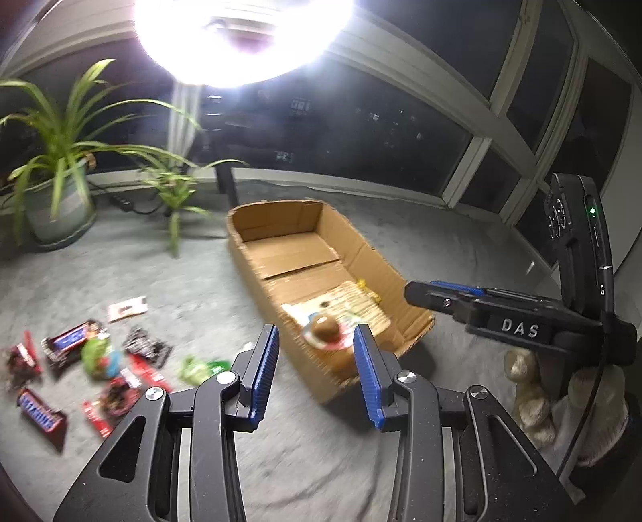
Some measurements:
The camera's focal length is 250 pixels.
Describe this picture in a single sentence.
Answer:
A gripper's dark jaws with blue pads reach over a grey surface holding scattered wrapped sweets, an open box with a few items in it and a potted plant, while another robotic device marked DAS is on the right.
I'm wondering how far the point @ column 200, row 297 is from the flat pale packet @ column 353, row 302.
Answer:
18.3 centimeters.
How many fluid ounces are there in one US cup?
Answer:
8 fluid ounces
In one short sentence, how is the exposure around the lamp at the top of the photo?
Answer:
The lamp is overexposed, glaring bright white.
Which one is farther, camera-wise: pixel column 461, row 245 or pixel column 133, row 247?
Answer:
Pixel column 461, row 245.
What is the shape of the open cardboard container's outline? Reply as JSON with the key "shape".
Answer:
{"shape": "rectangular"}
